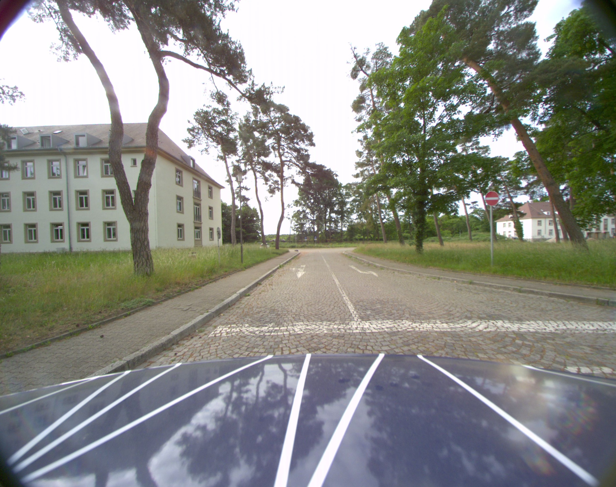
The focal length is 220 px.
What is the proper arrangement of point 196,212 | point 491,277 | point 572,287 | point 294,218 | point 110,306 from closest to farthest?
point 110,306 → point 572,287 → point 491,277 → point 196,212 → point 294,218

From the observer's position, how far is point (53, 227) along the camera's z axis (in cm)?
2401

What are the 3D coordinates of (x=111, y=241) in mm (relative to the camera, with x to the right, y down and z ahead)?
(-21744, -496, 23767)

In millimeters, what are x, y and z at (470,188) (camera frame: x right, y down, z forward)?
(8909, -3152, 11950)

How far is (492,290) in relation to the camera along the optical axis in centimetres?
702

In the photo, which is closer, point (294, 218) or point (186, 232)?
point (186, 232)

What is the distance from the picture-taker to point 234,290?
7.45 m

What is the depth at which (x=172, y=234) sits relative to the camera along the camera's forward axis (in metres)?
26.2

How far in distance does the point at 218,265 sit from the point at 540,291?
11.9m

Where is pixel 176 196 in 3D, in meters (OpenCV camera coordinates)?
(-16.54, -6.15, 26.88)

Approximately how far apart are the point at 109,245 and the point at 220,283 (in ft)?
78.7

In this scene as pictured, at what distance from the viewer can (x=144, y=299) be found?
5.74 m

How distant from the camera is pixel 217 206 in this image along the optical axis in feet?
126

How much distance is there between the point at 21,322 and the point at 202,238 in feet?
101

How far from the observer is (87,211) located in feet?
77.9

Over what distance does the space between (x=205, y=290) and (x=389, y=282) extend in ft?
22.5

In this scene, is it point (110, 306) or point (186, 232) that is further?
point (186, 232)

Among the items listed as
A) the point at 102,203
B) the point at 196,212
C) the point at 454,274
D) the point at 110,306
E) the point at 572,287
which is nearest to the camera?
the point at 110,306

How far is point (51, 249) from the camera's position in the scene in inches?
947

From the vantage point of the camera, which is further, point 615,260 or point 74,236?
point 74,236

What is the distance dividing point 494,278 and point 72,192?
122 feet

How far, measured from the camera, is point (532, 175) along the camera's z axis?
584 inches

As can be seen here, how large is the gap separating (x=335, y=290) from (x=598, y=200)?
16894 mm
